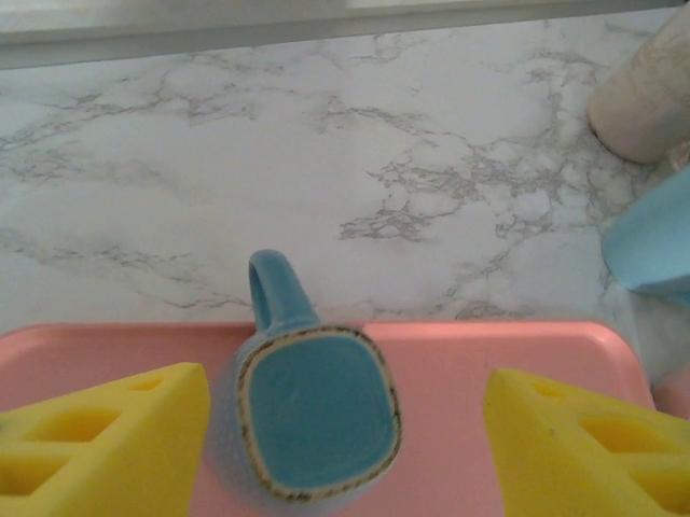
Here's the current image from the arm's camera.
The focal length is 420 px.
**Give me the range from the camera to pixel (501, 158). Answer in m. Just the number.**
0.337

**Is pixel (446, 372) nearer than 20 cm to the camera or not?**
no

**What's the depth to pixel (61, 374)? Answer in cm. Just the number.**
20.3

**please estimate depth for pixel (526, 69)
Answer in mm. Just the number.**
390

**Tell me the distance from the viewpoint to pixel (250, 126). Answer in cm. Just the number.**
29.1

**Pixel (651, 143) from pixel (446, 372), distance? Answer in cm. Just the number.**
27.1

